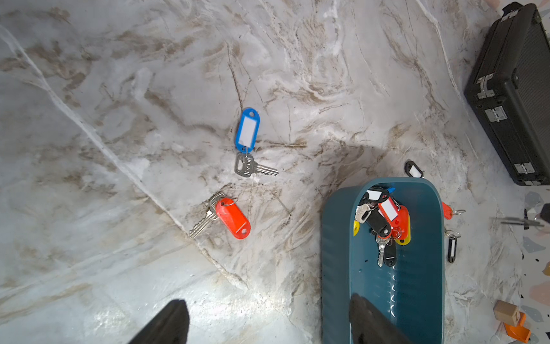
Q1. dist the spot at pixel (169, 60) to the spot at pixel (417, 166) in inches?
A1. 15.3

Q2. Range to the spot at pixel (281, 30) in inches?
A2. 10.5

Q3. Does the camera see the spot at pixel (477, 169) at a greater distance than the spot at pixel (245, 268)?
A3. yes

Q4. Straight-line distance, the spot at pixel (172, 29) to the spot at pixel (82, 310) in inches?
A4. 9.8

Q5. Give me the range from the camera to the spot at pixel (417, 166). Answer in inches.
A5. 14.6

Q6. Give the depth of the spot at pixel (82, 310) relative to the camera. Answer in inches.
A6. 6.7

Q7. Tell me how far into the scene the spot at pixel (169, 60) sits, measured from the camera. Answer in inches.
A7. 8.3

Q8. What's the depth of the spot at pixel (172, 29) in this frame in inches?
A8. 8.4

